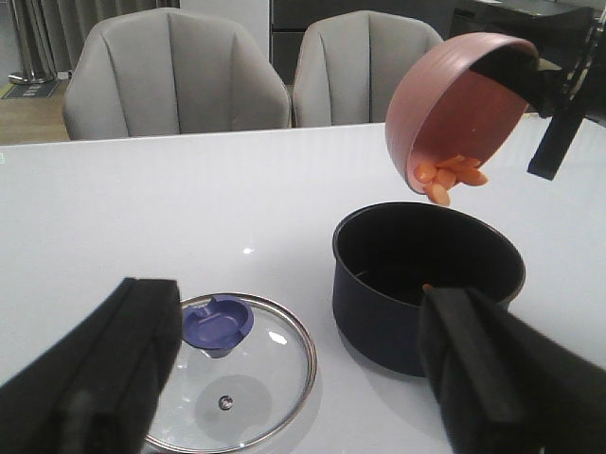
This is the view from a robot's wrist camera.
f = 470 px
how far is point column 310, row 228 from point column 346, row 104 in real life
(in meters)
0.663 metres
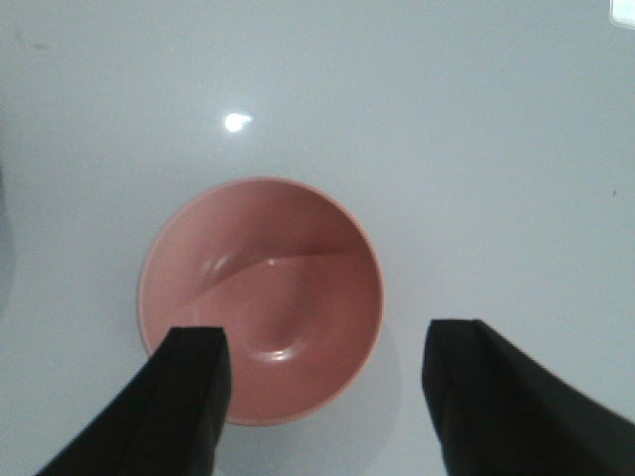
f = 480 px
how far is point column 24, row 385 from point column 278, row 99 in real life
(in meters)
0.261 metres
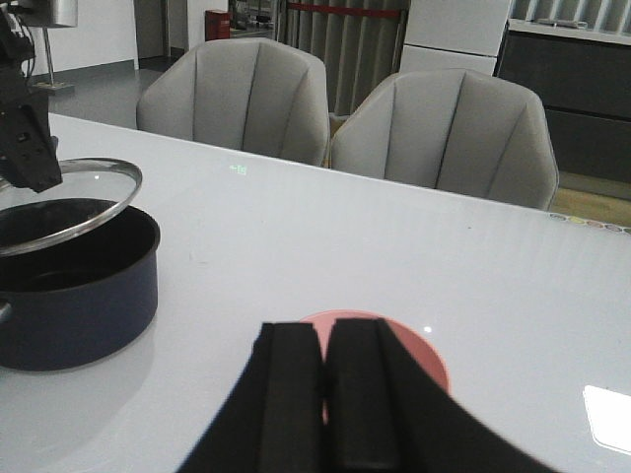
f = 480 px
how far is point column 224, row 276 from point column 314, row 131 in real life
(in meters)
0.590 metres
